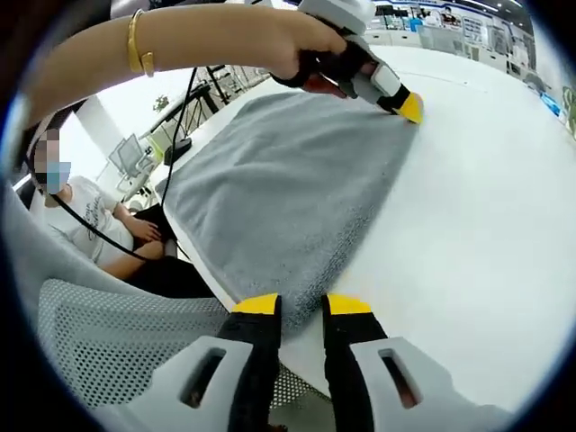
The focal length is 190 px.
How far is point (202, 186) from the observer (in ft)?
0.79

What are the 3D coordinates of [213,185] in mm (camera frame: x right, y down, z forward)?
(-109, -32, 229)

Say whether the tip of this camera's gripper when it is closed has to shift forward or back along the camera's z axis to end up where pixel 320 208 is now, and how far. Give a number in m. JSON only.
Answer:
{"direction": "forward", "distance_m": 0.038}

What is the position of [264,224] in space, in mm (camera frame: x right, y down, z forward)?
(-31, 13, 175)

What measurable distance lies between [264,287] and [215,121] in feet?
1.68

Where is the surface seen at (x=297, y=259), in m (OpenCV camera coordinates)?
(0.000, 0.038, 0.144)

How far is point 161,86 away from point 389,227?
3.83 meters

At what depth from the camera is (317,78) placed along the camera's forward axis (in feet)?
0.54

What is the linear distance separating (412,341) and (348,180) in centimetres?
14.7

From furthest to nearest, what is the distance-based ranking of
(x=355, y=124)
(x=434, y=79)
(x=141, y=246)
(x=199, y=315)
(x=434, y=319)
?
1. (x=141, y=246)
2. (x=434, y=79)
3. (x=355, y=124)
4. (x=199, y=315)
5. (x=434, y=319)

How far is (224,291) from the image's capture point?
0.502 ft

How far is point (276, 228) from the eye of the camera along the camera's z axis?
168mm

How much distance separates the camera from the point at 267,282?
140 mm

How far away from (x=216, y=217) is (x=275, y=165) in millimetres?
89

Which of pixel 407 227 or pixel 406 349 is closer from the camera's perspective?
pixel 406 349

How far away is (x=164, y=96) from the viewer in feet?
6.85

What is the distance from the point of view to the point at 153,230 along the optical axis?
0.60 meters

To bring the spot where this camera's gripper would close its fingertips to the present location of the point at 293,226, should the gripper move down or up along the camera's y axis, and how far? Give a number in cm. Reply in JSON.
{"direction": "up", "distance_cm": 4.2}

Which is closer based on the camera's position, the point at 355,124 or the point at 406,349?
the point at 406,349

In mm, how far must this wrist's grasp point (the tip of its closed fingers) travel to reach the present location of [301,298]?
12

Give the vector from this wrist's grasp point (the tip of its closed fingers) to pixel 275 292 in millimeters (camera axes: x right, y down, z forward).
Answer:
(-27, 6, 4)

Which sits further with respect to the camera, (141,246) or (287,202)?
(141,246)

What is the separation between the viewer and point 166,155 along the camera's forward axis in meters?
0.40

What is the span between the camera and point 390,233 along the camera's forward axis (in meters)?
0.14

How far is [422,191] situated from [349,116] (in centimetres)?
15.1

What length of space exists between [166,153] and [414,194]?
53.6 cm

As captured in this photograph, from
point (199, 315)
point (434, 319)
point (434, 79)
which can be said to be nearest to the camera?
point (434, 319)
